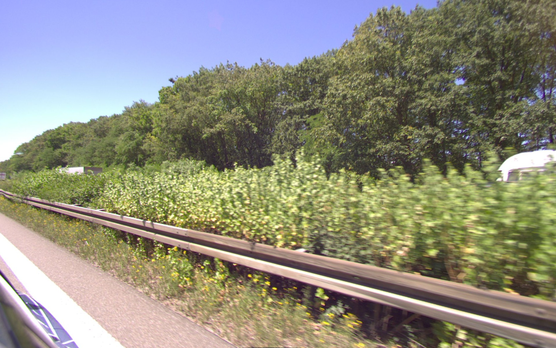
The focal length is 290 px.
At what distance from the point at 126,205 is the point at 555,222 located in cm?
958

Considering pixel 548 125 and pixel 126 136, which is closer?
pixel 548 125

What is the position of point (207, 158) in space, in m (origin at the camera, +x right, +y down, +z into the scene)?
(-12.86, -2.78, 55.83)

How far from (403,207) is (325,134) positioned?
2733 centimetres

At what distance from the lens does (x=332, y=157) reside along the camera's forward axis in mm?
34288

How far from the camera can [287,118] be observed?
4113cm

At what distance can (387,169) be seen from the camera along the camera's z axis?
104 feet

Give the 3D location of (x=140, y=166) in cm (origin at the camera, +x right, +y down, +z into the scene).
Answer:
(-2835, -145, 6146)

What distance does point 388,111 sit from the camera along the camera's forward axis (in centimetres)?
2477

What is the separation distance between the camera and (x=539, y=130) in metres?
19.1

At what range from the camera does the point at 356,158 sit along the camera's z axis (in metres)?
33.3

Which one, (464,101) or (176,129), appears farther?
(176,129)

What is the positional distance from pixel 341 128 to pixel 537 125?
19.1 metres

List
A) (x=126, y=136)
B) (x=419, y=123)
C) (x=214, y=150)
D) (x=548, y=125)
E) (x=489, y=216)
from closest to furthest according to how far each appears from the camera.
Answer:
(x=489, y=216), (x=548, y=125), (x=419, y=123), (x=214, y=150), (x=126, y=136)

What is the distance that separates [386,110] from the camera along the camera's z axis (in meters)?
25.1

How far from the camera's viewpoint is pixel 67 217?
32.1 feet

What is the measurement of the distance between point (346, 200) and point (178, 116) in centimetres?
5281

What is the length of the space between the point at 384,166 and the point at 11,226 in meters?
29.6

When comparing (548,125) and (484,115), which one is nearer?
(548,125)

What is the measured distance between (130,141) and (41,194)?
56001 millimetres

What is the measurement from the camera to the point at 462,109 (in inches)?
886

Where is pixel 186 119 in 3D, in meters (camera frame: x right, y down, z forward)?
(-14.06, -8.46, 46.63)

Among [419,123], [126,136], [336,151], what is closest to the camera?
[336,151]
